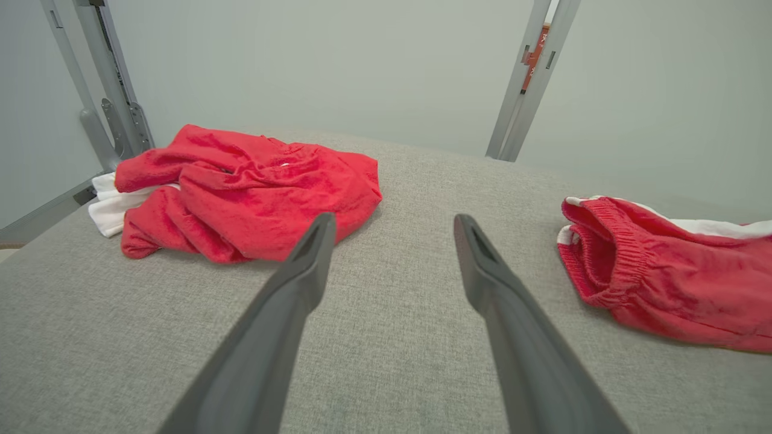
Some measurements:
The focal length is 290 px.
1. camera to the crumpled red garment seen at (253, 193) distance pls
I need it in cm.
Depth: 22.1cm.
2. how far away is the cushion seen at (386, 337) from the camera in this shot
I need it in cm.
19.1cm or so.
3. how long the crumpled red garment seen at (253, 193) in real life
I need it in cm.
Estimated 26.7cm.
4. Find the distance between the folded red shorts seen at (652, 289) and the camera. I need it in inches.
About 7.6in from the camera.
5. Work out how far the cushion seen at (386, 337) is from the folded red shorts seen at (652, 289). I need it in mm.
Around 184mm.
